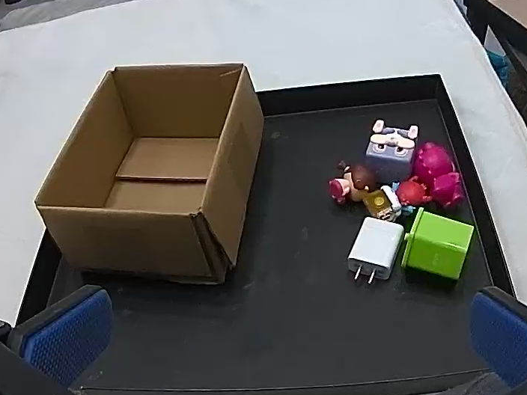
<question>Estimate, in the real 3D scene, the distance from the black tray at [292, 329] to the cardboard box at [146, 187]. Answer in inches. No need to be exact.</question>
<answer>It's about 9 in.</answer>
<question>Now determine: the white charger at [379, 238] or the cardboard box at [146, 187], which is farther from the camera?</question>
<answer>The cardboard box is further.</answer>
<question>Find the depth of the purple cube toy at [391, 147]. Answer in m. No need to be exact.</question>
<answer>About 0.52 m from the camera.</answer>
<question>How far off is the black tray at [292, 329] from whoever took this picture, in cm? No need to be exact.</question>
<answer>I'd say 43 cm.</answer>
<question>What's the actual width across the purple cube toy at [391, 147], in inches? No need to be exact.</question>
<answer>Probably around 2 in.</answer>
